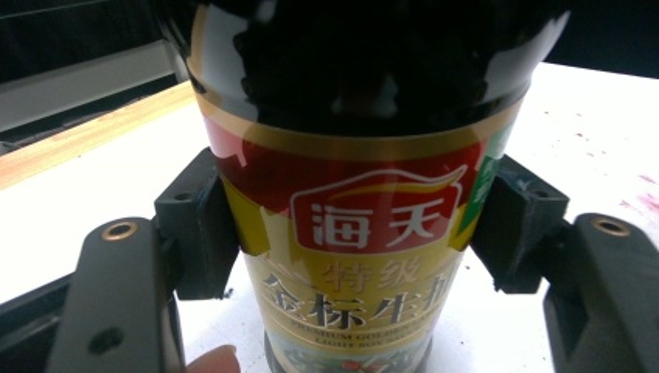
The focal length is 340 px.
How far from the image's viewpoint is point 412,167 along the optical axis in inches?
2.17

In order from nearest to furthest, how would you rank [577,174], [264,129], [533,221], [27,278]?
[264,129], [533,221], [27,278], [577,174]

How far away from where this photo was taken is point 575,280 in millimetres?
68

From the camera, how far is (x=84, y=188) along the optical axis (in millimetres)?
241

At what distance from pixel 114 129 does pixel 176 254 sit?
0.336 metres

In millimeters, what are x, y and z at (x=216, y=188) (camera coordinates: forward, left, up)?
(82, 27, -1)

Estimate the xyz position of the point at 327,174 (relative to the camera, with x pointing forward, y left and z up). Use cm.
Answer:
(5.6, 0.0, 0.2)

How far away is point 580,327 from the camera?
0.066 meters

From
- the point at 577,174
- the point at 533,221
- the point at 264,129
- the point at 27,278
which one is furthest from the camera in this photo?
the point at 577,174

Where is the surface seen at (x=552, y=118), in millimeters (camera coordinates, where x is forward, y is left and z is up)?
(295, -199, 59)

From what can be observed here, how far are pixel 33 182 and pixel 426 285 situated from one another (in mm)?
297

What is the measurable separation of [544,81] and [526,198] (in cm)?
35.4

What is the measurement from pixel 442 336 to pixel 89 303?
0.467ft

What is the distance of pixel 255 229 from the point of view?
7.3 centimetres

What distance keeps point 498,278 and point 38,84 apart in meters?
1.680

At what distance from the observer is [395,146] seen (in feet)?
0.171

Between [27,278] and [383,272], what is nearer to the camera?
[383,272]

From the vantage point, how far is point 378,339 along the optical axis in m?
0.088

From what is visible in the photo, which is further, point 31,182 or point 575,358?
point 31,182

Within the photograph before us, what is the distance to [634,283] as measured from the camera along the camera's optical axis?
0.187 ft

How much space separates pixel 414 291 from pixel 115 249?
6.4cm

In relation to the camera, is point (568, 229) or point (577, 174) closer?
point (568, 229)

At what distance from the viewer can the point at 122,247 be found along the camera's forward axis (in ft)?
0.218
